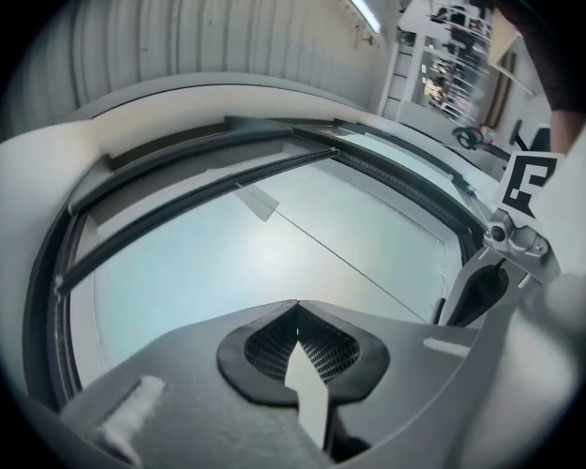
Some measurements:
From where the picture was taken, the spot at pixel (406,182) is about 356 millimeters away.
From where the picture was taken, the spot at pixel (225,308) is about 170 millimeters away.
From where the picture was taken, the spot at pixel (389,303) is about 193 millimeters away.
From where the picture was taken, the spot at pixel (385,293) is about 206 millimeters away.
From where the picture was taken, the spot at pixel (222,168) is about 418 millimeters away.
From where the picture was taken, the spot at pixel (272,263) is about 224 millimeters away.
